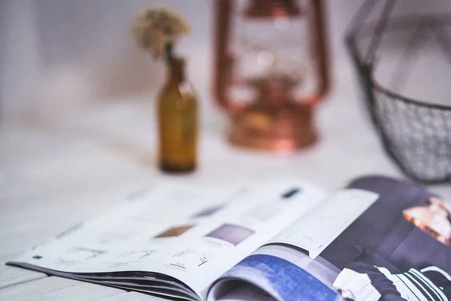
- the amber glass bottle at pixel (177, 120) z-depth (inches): 39.1
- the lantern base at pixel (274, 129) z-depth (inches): 42.7
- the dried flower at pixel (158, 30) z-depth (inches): 36.9
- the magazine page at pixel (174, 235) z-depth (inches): 32.4
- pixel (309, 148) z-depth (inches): 43.4
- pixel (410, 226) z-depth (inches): 31.9
